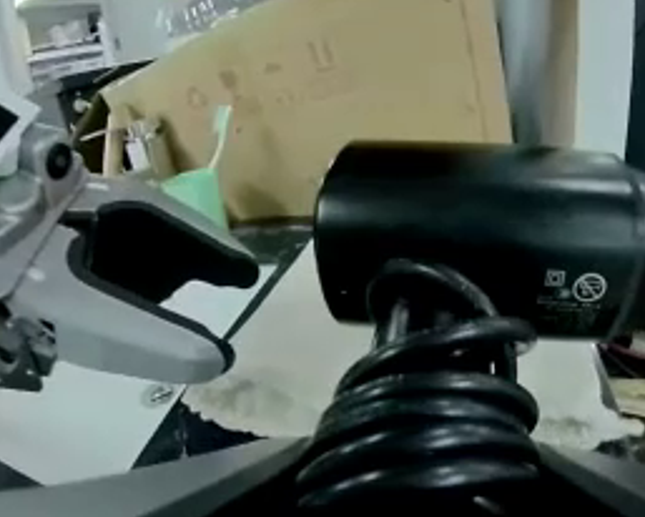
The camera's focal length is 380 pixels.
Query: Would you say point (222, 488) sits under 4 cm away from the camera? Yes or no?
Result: No.
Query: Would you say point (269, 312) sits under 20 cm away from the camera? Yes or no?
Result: No.
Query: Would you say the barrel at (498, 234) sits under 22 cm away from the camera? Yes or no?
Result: Yes.
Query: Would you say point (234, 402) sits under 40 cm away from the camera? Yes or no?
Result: Yes.
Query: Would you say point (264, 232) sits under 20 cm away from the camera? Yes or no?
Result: No.
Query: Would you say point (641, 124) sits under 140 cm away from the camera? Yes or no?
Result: Yes.
